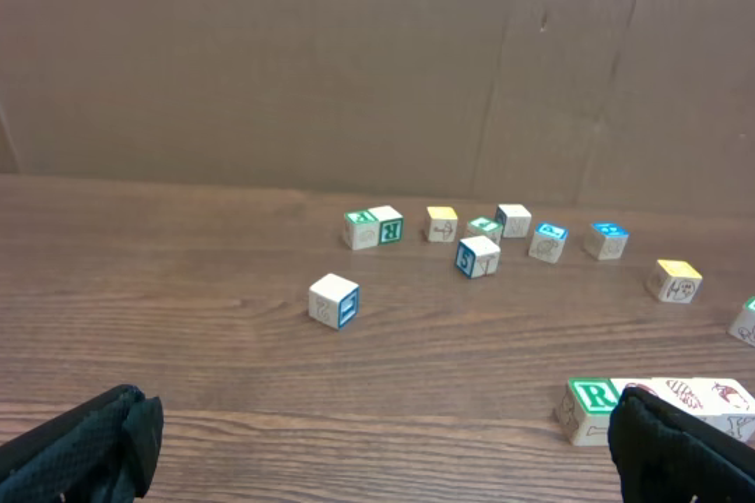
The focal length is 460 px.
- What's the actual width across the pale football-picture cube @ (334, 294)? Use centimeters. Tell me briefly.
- Best guess: 4.4 centimetres.
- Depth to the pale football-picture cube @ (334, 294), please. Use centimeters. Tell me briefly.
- Around 36.5 centimetres.
